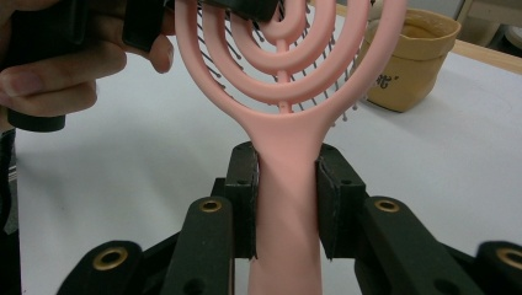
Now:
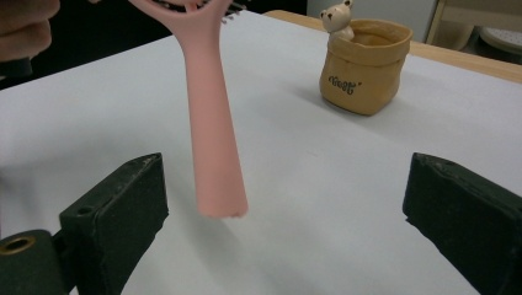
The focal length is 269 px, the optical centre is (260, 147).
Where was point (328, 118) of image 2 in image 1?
[356, 112]
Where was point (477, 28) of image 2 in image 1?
[502, 27]
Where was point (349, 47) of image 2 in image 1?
hidden
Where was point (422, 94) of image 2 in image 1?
[457, 93]
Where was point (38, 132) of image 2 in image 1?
hidden
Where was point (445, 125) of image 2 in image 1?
[481, 129]
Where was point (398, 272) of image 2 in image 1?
hidden
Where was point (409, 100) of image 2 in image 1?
[442, 98]
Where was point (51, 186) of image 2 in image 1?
[68, 161]
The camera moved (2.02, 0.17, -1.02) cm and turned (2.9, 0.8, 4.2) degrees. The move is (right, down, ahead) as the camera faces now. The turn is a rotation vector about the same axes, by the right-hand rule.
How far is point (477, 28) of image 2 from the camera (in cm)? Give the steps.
Match in image 1: (502, 27)
Lens distortion: small
Without the rotation = (502, 27) rotated by (-2.9, -0.8, -4.2) degrees = (481, 28)
Disparity in x = 481 − 477 = 4 px, too small to triangulate
Estimated depth ≈ 168.2 cm
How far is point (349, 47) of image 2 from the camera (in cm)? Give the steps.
Match in image 1: hidden, so can't triangulate
Estimated depth ≈ 25.0 cm
